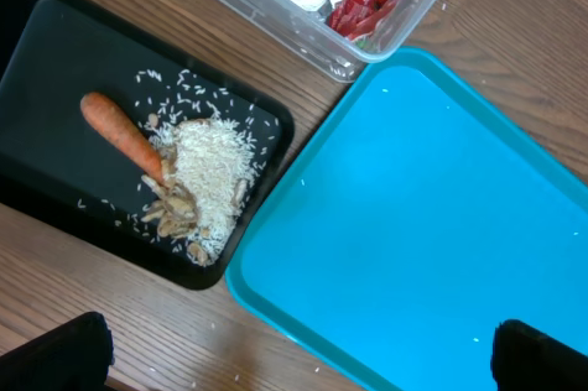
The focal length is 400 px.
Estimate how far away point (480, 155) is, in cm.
40.5
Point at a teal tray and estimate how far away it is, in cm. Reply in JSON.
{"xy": [430, 234], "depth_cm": 41.2}
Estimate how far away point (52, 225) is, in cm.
38.0
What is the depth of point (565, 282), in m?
0.432
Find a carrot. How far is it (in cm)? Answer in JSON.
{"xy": [105, 116], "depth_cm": 34.4}
